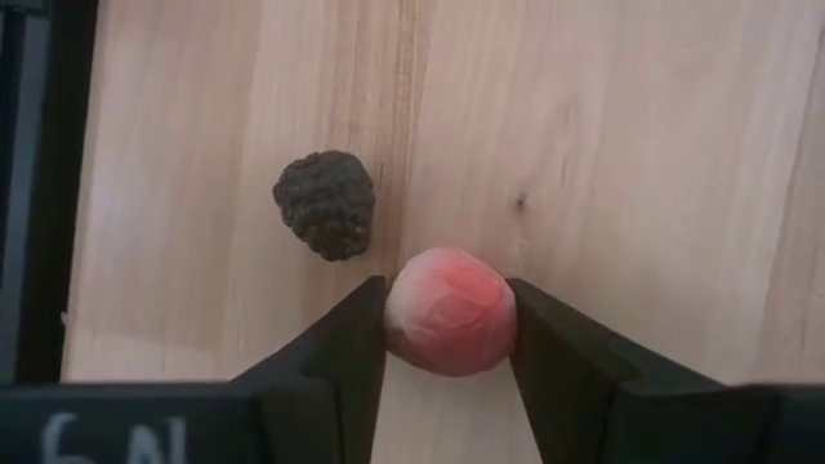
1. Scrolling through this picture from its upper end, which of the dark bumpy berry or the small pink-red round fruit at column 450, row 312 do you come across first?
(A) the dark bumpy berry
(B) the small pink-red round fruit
A
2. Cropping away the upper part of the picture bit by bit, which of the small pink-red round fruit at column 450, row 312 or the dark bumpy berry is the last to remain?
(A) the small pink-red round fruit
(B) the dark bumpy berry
A
